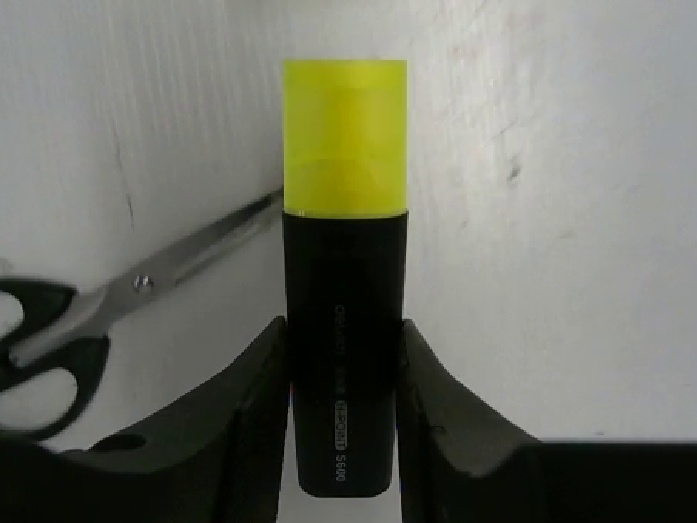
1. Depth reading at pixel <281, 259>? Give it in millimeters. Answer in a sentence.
Pixel <281, 259> lies at roughly 227 millimeters from the camera.
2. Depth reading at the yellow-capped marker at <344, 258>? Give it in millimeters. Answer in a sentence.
The yellow-capped marker at <344, 258> lies at roughly 125 millimeters from the camera.
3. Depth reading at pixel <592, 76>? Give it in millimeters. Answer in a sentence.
Pixel <592, 76> lies at roughly 212 millimeters from the camera.
